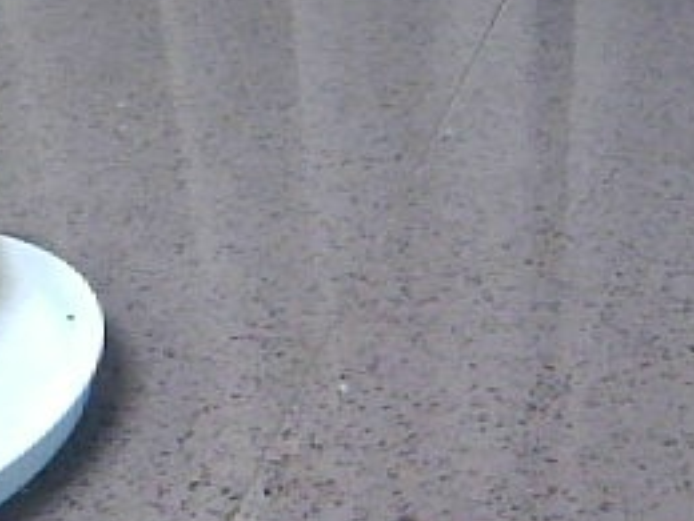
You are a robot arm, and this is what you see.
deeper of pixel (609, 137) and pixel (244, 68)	pixel (244, 68)
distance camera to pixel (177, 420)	413 millimetres
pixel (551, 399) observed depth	412 millimetres
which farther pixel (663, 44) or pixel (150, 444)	pixel (663, 44)
